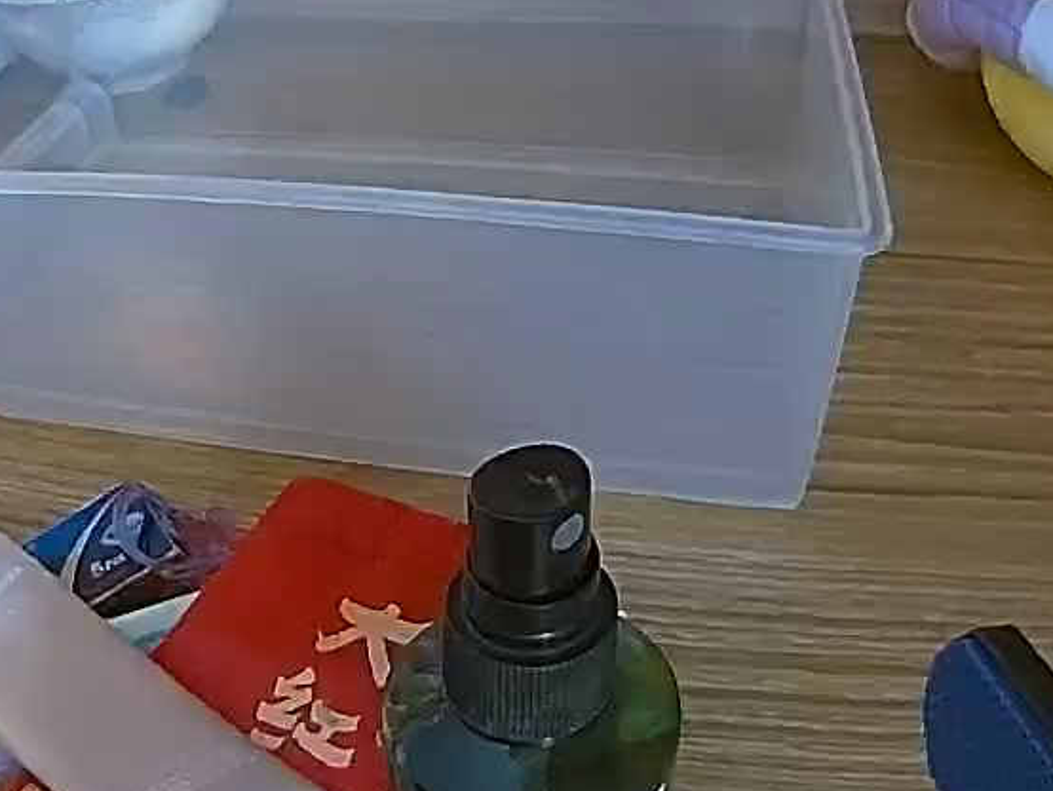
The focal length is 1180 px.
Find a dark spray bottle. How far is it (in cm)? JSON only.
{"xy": [527, 717], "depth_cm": 13.9}
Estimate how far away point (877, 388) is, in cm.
27.7
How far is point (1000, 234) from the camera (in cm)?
32.7
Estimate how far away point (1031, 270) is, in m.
0.311
